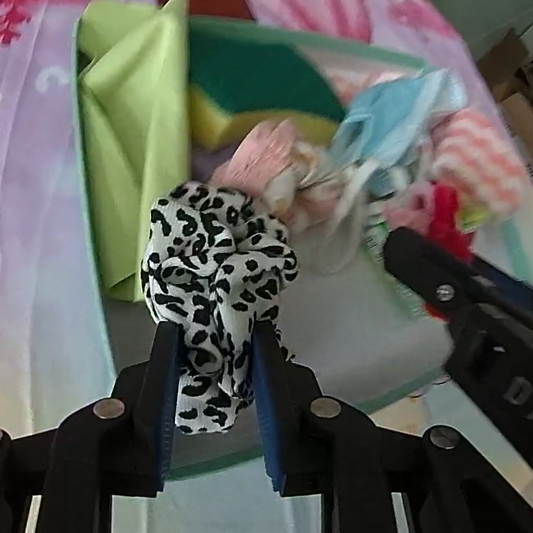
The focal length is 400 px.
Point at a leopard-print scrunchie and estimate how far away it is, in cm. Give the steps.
Pixel: (219, 253)
Edge pixels: (190, 432), (233, 190)
Apparent span = √((233 − 190)² + (432 − 190)²) = 246 px
Actual span ≈ 8.1 cm
Distance = focal length × actual span ÷ apparent span = 400 × 8.1 ÷ 246 = 13.2 cm
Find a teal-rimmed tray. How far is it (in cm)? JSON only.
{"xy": [86, 176], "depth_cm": 16.2}
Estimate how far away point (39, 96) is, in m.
0.201
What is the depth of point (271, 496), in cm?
15.6
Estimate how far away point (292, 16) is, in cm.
30.2
